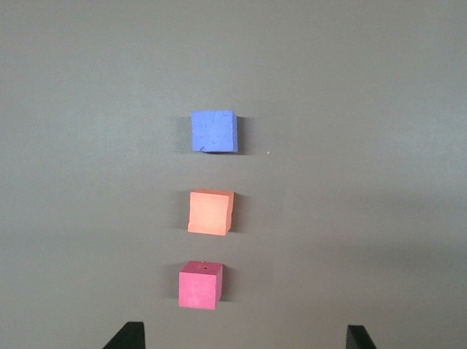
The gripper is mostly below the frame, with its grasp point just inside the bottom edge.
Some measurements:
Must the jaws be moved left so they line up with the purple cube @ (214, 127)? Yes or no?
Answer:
Yes.
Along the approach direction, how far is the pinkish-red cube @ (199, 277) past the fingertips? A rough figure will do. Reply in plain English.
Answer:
Moving straight along its axis, the tool tip reaches the level of the pinkish-red cube @ (199, 277) after 37 cm.
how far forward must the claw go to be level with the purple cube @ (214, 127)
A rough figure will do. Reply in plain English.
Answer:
Projected onto the approach axis, the distance from the fingertips to the purple cube @ (214, 127) comes to 36 cm.
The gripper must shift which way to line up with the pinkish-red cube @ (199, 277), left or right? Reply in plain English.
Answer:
With the gripper as reference, the pinkish-red cube @ (199, 277) sits to the left.
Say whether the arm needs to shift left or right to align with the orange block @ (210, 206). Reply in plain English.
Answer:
In this image, the orange block @ (210, 206) sits on the gripper's left.
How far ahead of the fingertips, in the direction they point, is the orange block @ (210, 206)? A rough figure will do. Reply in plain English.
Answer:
Counting only the direction the gripper points, the orange block @ (210, 206) is ahead of the jaw tips by 36 cm.
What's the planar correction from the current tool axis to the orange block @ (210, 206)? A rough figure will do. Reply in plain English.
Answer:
In gripper coordinates, pointing the fingers straight at the orange block @ (210, 206) calls for a shift of 8 cm left and 4 cm up.
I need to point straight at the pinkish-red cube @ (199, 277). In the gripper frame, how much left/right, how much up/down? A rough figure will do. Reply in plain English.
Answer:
The in-plane displacement from the gripper axis to the pinkish-red cube @ (199, 277) amounts to 10 cm left and 7 cm down.
